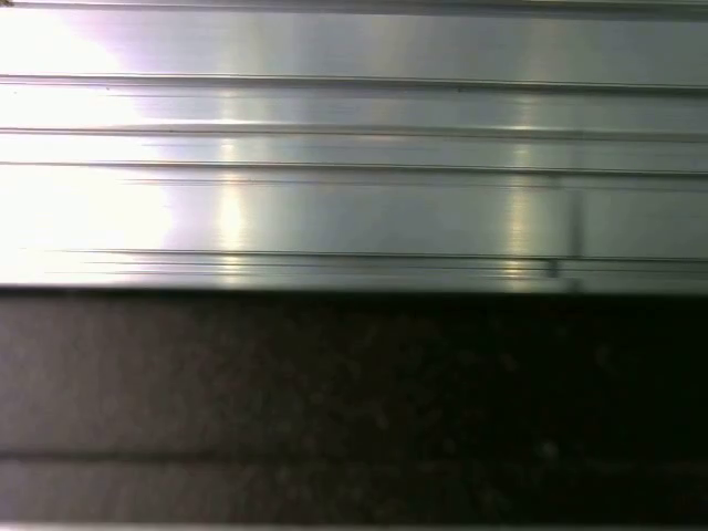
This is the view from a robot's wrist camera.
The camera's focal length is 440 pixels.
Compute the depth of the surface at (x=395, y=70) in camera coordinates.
~19.8 centimeters
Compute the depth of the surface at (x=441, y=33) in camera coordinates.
~19.8 centimeters
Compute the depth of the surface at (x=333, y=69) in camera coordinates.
~19.8 centimeters
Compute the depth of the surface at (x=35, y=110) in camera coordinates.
~19.9 centimeters
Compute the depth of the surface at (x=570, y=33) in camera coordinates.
~19.5 centimeters
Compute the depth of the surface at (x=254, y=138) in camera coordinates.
~19.9 centimeters
